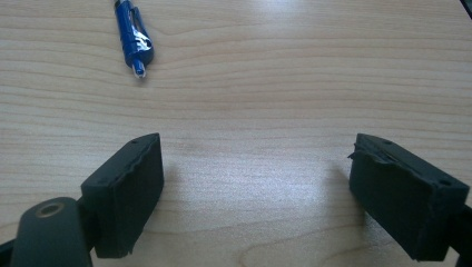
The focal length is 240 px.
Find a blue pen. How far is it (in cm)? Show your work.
Pixel: (138, 49)
Edge pixels: (122, 40), (147, 35)
Apparent size = √((147 - 122)² + (40 - 35)²) = 25 px
True size ≈ 1.4 cm
Depth = focal length · true size / apparent size = 240 · 1.4 / 25 = 13.4 cm
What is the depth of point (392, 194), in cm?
7.0
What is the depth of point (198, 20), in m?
0.155
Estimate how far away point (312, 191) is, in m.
0.103
